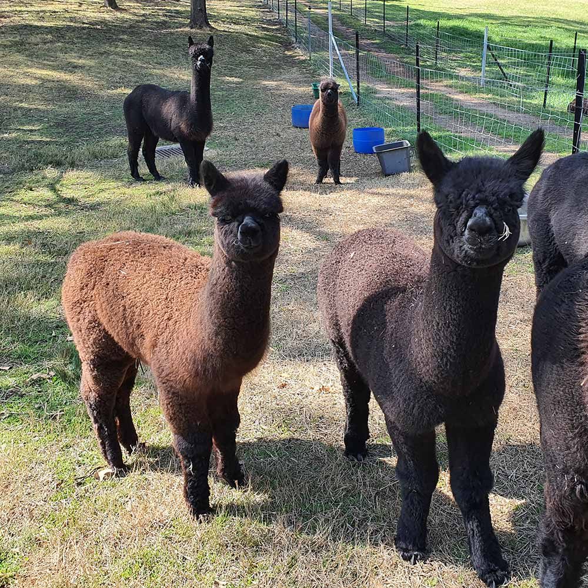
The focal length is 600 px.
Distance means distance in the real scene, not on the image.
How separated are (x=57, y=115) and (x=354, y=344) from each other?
13796 mm

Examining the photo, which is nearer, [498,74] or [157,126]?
[157,126]

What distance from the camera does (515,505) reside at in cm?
352

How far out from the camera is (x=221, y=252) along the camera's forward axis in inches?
124

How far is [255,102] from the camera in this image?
1658 centimetres

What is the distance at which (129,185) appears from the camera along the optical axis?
1008 cm

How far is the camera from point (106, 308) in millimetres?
3701

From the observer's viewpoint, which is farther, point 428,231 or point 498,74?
point 498,74

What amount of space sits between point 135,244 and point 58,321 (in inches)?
84.9

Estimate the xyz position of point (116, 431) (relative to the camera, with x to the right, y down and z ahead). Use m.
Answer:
(-1.19, 0.92, 3.98)

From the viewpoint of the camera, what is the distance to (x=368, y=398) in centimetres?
395

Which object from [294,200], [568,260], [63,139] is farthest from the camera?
[63,139]

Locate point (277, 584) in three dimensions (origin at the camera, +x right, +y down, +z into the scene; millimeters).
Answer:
(-85, 1523, 3135)

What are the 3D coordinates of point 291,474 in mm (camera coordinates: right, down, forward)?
(-13, 1174, 3891)

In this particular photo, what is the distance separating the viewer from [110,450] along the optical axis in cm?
394

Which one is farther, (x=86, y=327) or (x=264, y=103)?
(x=264, y=103)

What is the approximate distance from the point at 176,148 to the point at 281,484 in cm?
1011

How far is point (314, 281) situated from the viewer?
6457 millimetres

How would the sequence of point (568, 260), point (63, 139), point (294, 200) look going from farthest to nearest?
1. point (63, 139)
2. point (294, 200)
3. point (568, 260)

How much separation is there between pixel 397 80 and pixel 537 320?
1675cm

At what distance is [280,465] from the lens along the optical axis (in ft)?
13.0

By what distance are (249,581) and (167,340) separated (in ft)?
4.52

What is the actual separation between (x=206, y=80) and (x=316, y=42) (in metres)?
16.6
